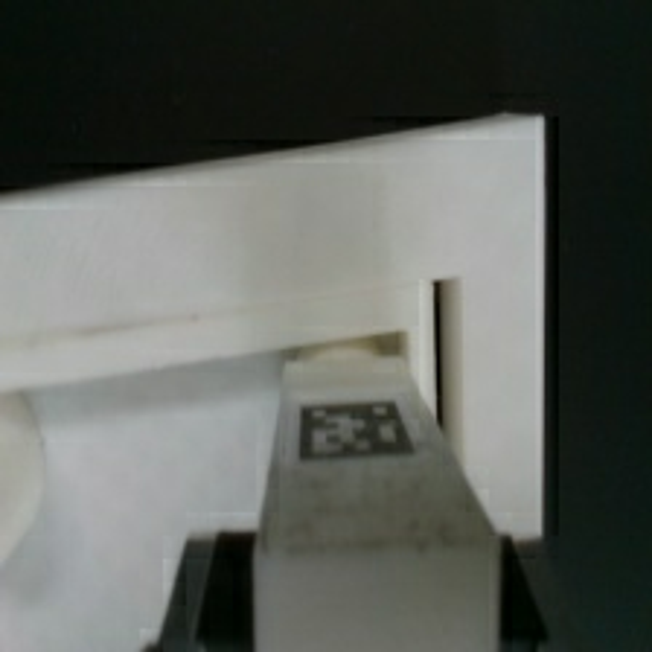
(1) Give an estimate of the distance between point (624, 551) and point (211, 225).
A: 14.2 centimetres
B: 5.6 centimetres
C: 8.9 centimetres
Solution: A
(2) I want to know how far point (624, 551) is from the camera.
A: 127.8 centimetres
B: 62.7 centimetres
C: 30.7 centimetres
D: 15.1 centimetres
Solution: D
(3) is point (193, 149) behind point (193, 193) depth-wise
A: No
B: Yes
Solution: B
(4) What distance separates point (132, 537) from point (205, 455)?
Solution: 3.0 centimetres.
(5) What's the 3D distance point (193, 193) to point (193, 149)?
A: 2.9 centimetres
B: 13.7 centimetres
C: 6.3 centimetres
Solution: A
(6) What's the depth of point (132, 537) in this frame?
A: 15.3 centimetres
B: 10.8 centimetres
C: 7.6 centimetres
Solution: A
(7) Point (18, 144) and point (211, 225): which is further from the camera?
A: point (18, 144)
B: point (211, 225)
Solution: A
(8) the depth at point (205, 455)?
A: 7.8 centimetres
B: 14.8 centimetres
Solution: B
